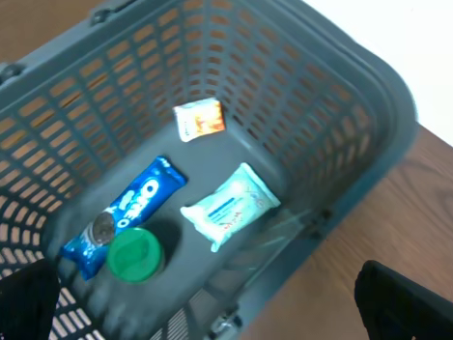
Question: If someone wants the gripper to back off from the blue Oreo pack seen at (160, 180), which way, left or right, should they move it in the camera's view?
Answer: Right.

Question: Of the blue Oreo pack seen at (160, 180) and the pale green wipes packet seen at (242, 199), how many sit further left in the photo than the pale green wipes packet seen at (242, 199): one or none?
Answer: One.

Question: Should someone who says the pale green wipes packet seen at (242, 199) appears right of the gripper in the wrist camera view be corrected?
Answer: No.

